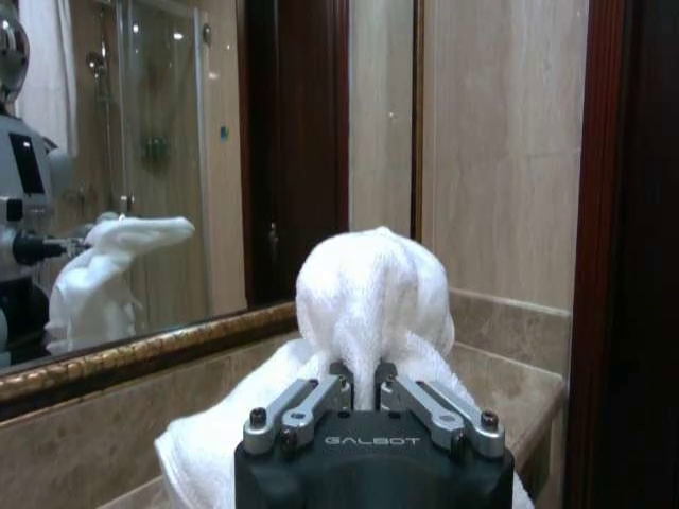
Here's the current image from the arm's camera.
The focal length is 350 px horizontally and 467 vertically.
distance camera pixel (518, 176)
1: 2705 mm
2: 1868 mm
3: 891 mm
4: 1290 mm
3

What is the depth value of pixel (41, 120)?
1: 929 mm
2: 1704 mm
2

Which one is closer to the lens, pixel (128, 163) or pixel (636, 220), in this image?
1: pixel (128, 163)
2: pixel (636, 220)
2

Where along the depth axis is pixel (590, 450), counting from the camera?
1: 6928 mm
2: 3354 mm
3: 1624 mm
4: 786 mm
4

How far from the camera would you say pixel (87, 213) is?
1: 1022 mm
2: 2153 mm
2

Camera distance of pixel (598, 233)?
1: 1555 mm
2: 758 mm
2

